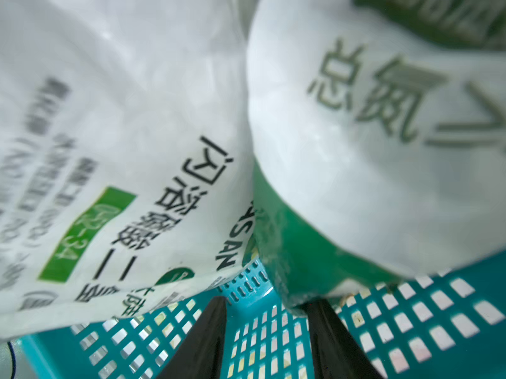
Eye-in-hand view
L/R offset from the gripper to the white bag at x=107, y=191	left 4.6 centimetres
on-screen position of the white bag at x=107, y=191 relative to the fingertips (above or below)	above
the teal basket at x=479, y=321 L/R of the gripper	right
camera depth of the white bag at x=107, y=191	6.2 centimetres
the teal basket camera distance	8.6 centimetres
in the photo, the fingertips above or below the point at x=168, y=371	above
